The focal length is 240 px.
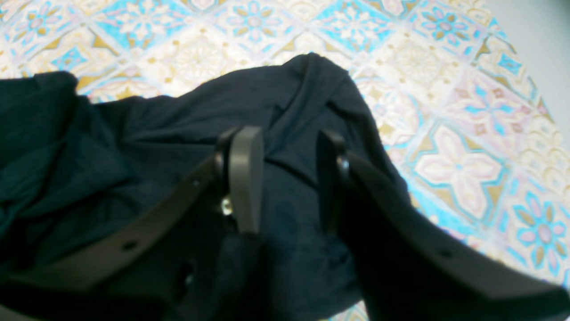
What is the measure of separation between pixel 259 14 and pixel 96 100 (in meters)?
0.20

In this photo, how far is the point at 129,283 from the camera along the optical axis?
0.05 meters

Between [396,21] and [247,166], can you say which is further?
[396,21]

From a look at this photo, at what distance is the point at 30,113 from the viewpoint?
167 mm

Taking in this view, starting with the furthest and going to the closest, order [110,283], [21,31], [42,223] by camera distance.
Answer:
[21,31] → [42,223] → [110,283]

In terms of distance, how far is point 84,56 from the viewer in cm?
24.1

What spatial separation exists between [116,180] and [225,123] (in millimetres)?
86

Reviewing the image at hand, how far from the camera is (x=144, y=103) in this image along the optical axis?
20.1 cm

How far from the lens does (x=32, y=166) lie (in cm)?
16.0

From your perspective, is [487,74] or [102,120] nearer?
[102,120]

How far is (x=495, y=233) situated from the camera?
203 mm

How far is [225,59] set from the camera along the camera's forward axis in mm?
257

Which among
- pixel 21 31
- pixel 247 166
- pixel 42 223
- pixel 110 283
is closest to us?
pixel 110 283

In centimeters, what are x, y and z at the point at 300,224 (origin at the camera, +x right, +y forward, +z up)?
(1.2, 18.4, -4.9)

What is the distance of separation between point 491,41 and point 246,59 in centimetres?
32.1

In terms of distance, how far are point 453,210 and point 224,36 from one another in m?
0.29

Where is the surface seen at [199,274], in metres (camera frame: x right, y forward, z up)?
(-0.027, 0.078, -0.036)

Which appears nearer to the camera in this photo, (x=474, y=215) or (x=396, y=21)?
(x=474, y=215)

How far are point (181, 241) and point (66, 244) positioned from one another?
15.2 cm

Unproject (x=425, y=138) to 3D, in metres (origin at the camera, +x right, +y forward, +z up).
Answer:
(0.137, 0.238, 0.022)

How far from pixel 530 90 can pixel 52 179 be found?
1.555 ft

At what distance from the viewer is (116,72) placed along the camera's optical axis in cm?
23.7

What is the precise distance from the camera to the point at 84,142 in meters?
0.18
